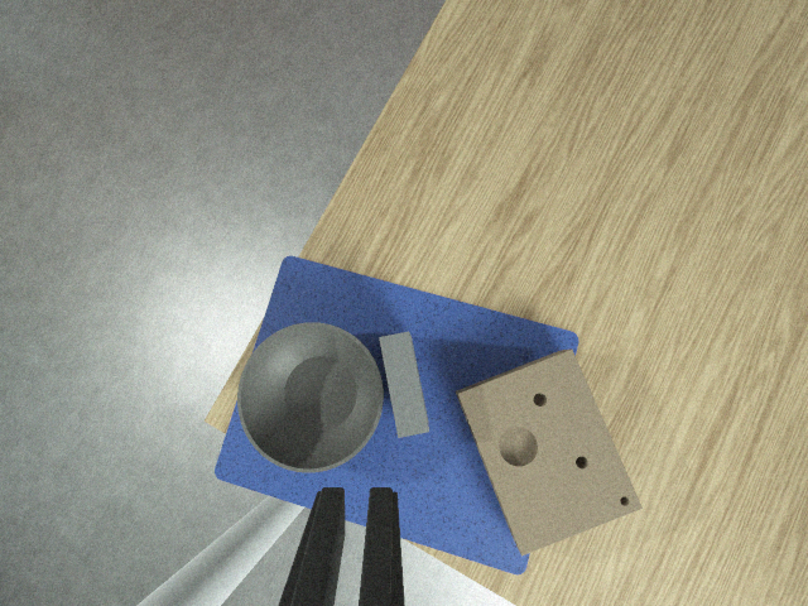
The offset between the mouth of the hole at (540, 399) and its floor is 0.7 in.
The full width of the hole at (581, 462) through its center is 0.5 in.
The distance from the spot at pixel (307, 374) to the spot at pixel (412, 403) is 6.0 in.
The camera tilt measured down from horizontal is 81°.
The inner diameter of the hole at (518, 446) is 1.7 in.
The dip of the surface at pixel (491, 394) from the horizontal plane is 0°.
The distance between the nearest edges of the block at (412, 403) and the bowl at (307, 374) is 0.3 in.
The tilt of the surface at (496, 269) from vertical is 90°.
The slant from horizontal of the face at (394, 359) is 0°.
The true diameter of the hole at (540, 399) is 0.6 in.
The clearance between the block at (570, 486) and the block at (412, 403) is 1.5 in.
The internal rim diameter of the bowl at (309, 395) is 6.1 in.
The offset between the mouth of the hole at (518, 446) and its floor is 0.4 in.
